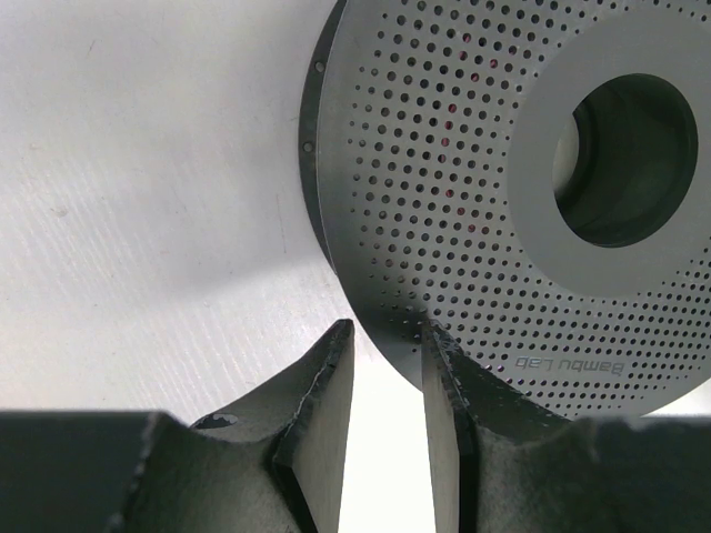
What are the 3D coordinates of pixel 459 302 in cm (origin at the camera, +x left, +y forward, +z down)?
(-3.3, 15.1, 1.2)

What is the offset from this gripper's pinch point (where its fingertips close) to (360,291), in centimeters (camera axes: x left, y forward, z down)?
(0.8, -0.4, -1.5)

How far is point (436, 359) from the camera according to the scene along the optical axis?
10.6cm

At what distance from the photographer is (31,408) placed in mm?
200

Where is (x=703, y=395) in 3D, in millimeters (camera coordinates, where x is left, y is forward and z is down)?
(-213, 273, 80)

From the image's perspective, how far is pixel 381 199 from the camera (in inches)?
5.44

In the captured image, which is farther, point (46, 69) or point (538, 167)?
point (46, 69)

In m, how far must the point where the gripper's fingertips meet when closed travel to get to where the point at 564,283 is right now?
0.064

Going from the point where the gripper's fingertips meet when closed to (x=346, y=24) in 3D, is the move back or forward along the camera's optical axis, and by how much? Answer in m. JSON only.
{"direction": "back", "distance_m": 0.024}

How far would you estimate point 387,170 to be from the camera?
0.136m

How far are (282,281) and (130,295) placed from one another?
0.059 m

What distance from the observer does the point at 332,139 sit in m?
0.132

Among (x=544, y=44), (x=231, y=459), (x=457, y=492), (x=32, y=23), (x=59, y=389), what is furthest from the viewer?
(x=59, y=389)

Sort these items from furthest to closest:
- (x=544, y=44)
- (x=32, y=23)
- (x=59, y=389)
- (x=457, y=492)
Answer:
(x=59, y=389), (x=32, y=23), (x=544, y=44), (x=457, y=492)

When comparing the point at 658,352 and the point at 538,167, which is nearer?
the point at 538,167

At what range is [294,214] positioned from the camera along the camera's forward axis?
19.9cm

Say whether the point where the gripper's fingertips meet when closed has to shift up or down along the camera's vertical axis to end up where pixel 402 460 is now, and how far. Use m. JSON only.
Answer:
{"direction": "down", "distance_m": 0.077}

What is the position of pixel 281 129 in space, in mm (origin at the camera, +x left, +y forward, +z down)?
(29, 190, -53)

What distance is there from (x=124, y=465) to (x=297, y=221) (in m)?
0.172

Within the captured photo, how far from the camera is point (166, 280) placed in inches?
7.74

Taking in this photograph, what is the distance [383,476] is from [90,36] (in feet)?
0.742

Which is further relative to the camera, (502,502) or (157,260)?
(157,260)

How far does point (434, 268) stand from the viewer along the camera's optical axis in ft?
0.485

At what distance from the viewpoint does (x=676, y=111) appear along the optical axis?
0.152 meters

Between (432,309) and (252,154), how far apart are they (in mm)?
95

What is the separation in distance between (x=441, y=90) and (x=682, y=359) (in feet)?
0.464

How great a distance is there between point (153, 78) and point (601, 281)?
17.5 centimetres
